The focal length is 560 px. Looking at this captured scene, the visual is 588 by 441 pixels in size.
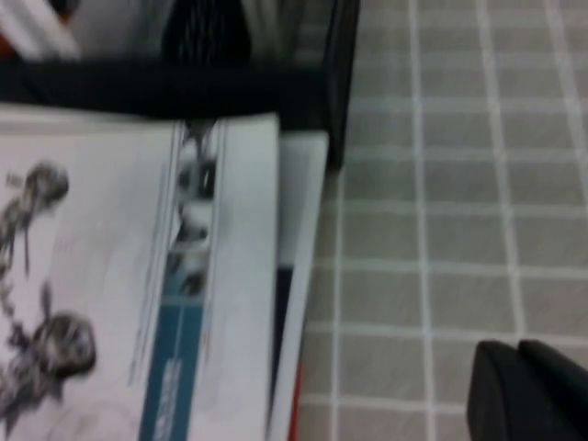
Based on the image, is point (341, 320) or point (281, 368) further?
point (341, 320)

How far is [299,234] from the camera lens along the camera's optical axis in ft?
0.953

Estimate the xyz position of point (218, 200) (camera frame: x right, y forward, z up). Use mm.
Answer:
(-37, 280, 16)

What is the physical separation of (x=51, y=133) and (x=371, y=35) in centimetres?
23.1

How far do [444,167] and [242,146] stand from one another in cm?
13.9

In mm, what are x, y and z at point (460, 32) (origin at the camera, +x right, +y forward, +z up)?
(122, 406, 144)

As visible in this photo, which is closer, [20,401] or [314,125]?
[20,401]

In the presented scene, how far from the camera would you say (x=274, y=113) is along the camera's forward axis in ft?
0.973

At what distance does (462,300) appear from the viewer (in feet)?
1.029

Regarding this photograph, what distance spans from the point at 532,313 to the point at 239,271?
0.539 feet

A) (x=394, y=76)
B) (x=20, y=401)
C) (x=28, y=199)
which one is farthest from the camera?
(x=394, y=76)

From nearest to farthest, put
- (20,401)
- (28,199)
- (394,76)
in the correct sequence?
(20,401)
(28,199)
(394,76)

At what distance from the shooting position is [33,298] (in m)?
0.273

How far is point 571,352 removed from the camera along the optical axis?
0.977 ft

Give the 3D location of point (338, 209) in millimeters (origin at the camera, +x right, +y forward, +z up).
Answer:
(29, 345, 14)

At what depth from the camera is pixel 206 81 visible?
0.913 feet

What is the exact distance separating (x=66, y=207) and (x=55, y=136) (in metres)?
0.056

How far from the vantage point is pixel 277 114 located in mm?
297

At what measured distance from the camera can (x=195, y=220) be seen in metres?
0.278

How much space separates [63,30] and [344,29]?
0.502 ft

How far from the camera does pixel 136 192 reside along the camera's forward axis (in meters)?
0.290

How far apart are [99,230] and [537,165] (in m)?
0.261

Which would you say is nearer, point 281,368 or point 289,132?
point 281,368
